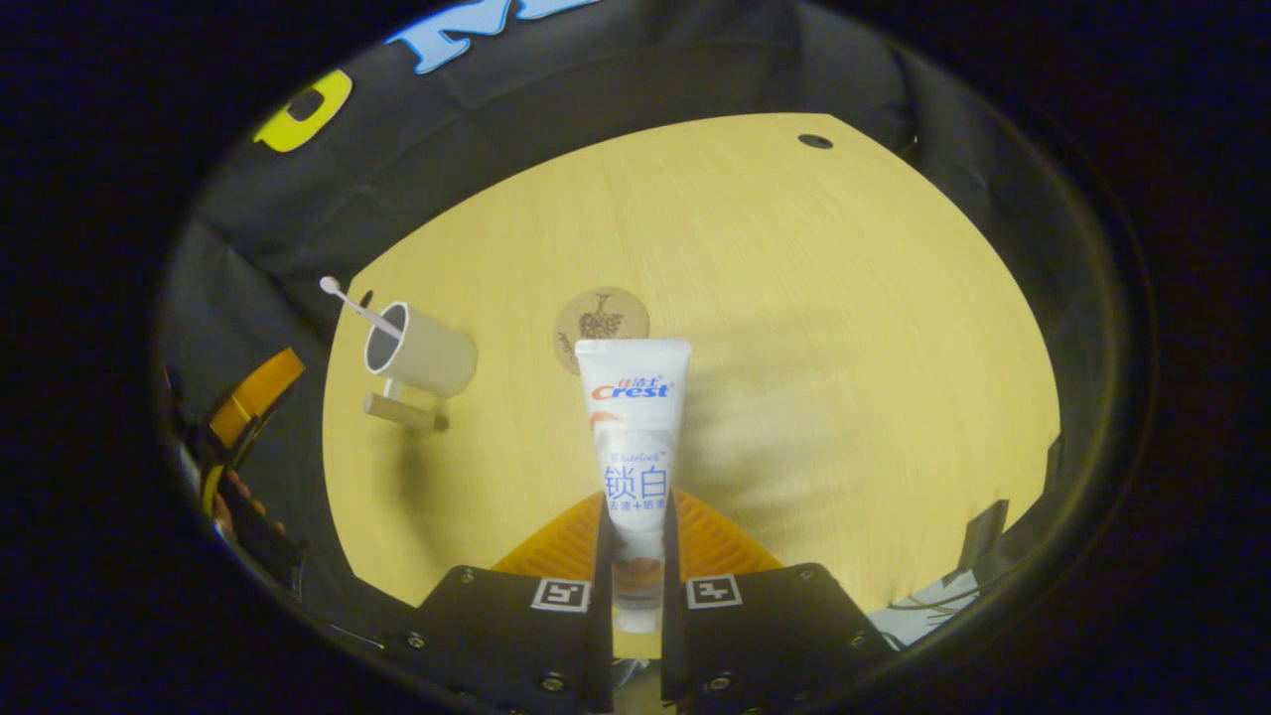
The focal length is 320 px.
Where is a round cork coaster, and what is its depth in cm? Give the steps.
Pixel: (602, 316)
Opposite edges: (553, 347), (640, 301)
Apparent size = sqrt((640 - 553)^2 + (347 - 301)^2) = 98 px
Physical size ≈ 9.5 cm
Depth = focal length * physical size / apparent size = 320 * 9.5 / 98 = 31.0 cm
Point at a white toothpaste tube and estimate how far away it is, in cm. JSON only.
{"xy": [633, 370], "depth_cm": 11.3}
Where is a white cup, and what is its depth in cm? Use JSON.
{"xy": [425, 360], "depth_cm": 25.1}
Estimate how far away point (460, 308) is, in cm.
36.1
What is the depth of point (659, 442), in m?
0.114
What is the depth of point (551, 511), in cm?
24.7
